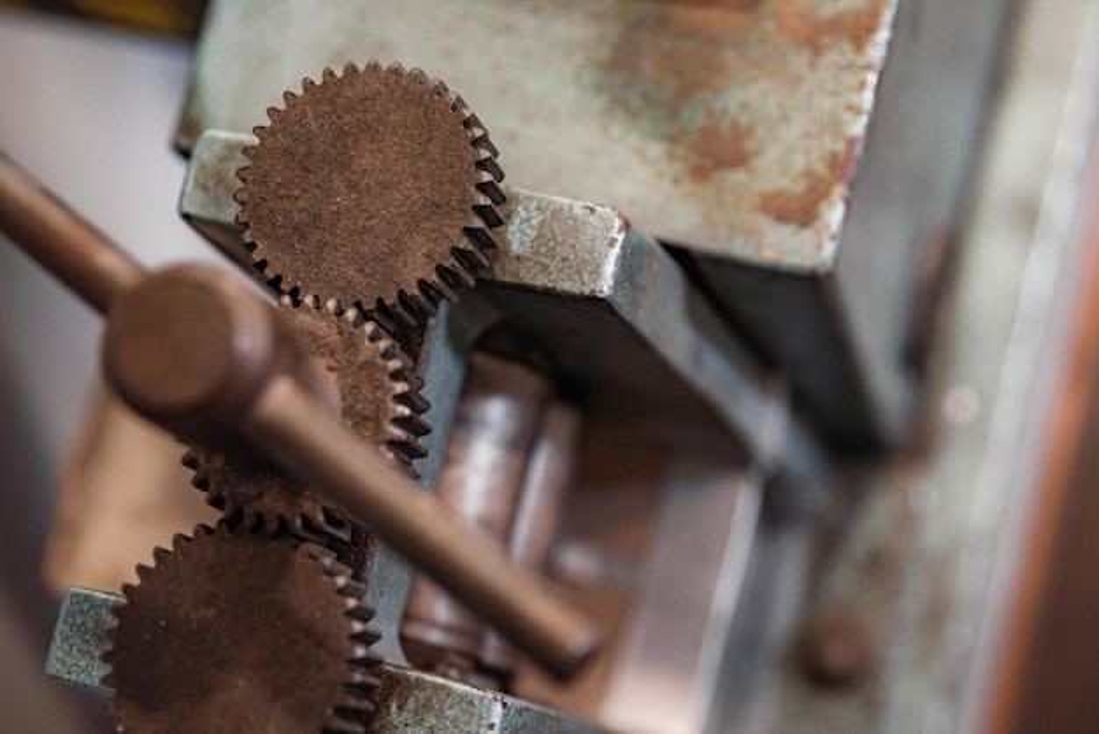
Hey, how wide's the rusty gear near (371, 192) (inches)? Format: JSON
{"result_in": 2.4}
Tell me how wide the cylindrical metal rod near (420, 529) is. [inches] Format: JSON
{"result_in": 0.4}
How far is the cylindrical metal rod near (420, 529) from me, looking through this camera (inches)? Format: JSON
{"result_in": 14.9}
